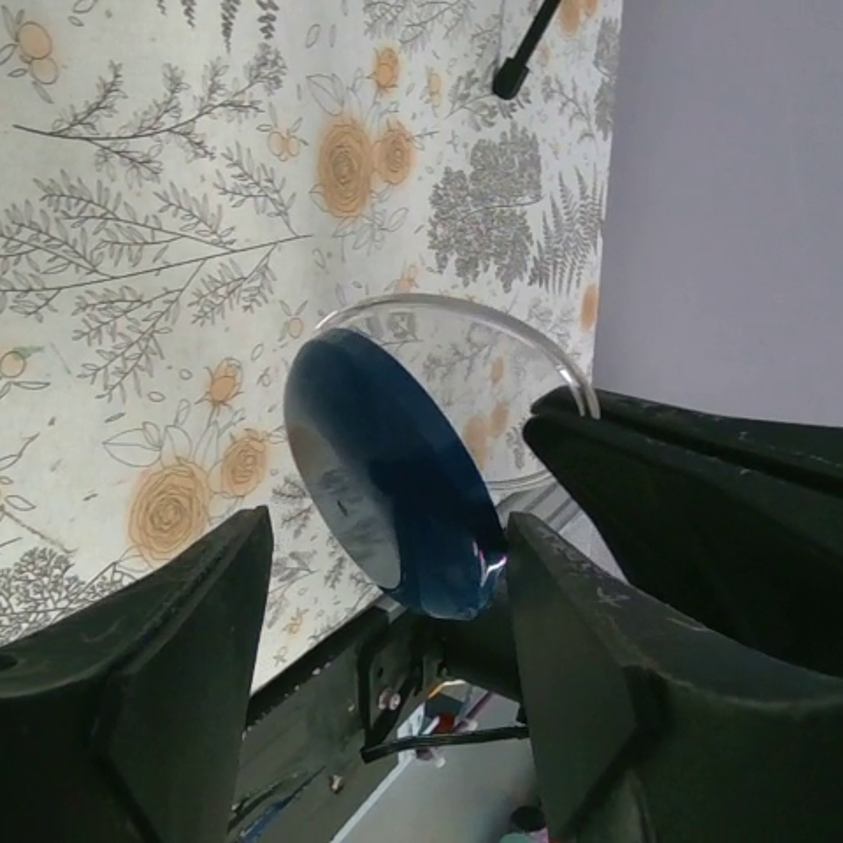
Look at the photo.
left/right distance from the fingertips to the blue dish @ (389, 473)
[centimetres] right by 0.1
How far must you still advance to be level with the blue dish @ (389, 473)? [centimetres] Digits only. 1.2
